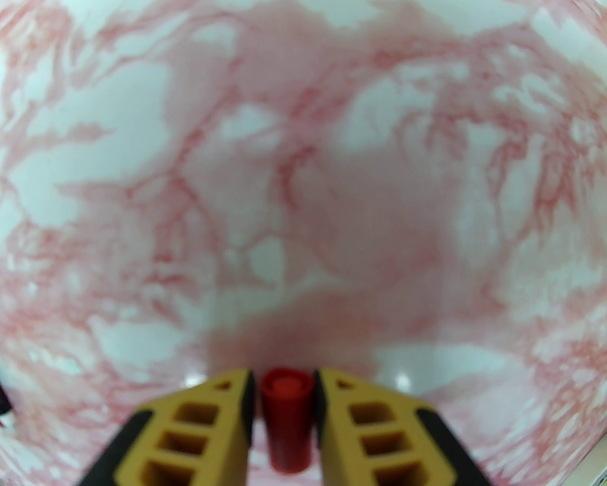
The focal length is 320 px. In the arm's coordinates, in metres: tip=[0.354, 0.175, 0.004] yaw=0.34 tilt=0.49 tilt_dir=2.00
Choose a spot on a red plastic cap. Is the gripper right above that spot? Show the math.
Red plastic cap: pixel (286, 418)
Going straight down, the gripper lands at: (292, 386)
Error right in the image ≈ -0.002 m
Error up in the image ≈ -0.009 m
Image right, in the arm's axes = (cos(yaw), sin(yaw)) = (cos(0.34), sin(0.34)) = (0.943, 0.333)
Image up, in the arm's axes = (-sin(yaw), cos(yaw)) = (-0.333, 0.943)
Move = error right × image right + error up × image up = -0.002 × (0.943, 0.333) + (-0.009) × (-0.333, 0.943) = (0.001, -0.009) m
Goal = tip + move = (0.354, 0.175) + (0.001, -0.009) = (0.355, 0.166) m
Length of the move = √(0.001² + (-0.009)²) = 0.009 m
Lined up (within 0.02 m)? 0.009 < 0.02, so yes
